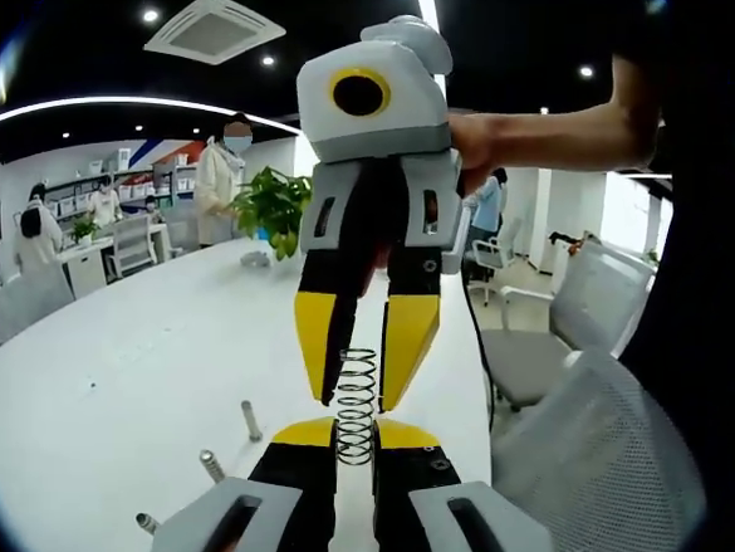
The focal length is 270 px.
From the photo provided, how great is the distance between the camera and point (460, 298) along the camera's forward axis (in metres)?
0.690

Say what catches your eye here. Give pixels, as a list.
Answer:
- spring (356,385)

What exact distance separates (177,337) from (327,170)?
48.0cm

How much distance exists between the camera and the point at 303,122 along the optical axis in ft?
0.392

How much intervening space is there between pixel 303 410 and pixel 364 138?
305 millimetres

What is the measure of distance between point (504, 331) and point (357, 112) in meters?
1.181

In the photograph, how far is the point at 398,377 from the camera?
93 millimetres

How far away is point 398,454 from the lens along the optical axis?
0.070 m

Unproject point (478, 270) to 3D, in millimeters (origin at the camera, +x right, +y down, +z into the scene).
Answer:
(1351, -78, 3055)

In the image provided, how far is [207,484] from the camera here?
16.8 cm

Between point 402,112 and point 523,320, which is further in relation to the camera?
point 523,320

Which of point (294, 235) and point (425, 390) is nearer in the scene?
point (425, 390)

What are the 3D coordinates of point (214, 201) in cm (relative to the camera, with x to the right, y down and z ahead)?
(-84.8, -43.1, 126.9)

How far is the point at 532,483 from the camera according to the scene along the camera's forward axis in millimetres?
167

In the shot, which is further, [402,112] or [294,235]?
[294,235]

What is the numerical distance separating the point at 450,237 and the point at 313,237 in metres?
0.064

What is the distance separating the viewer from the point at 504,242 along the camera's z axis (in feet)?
8.410

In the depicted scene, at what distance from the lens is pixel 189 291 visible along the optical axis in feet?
2.099
